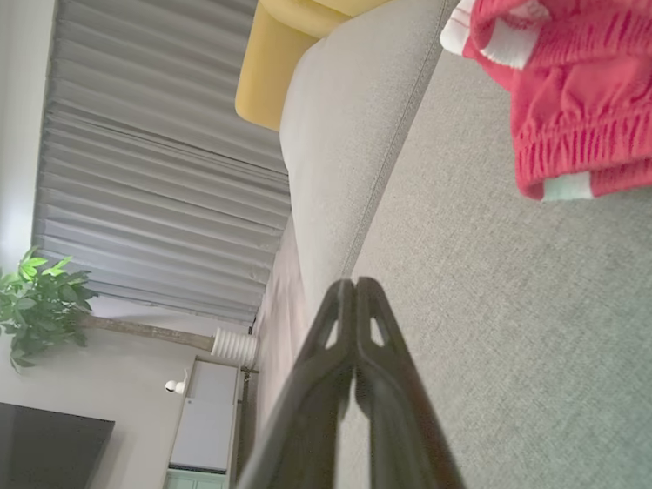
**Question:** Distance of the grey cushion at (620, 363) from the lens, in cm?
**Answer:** about 12.8cm

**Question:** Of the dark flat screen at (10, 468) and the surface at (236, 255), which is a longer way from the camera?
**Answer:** the surface at (236, 255)

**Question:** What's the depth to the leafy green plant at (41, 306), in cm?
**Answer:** about 312.9cm

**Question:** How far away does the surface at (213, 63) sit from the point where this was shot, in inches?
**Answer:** about 134.9in

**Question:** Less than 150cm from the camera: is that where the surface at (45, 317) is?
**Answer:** nope

